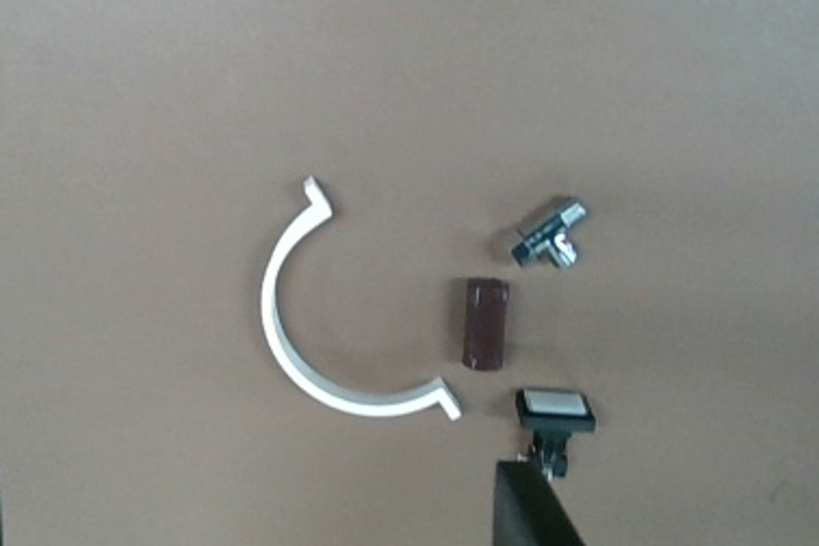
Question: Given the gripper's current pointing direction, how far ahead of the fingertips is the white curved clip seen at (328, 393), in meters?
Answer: Approx. 0.432 meters.

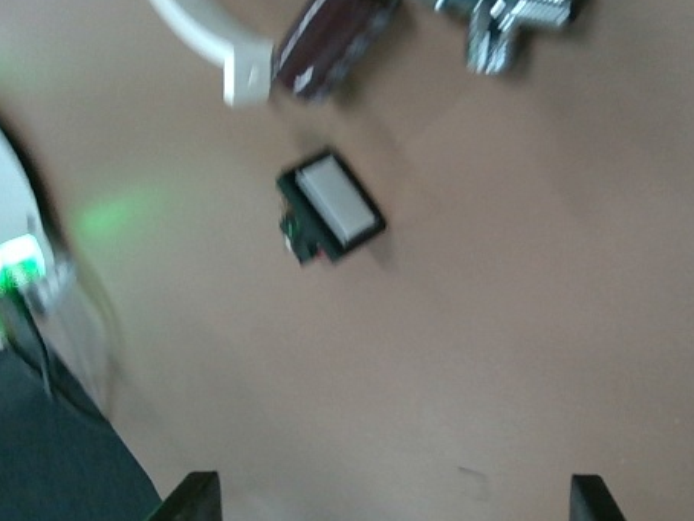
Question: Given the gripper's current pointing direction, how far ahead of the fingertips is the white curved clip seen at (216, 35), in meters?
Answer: Approx. 0.133 meters.

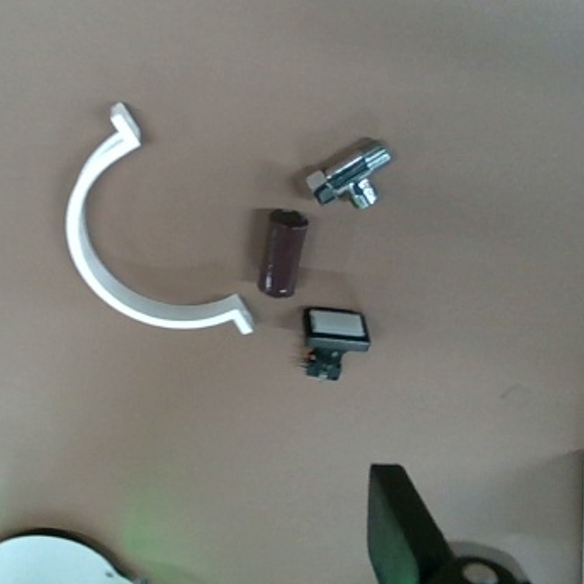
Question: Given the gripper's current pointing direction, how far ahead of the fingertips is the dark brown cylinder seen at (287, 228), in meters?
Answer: Approx. 0.311 meters.

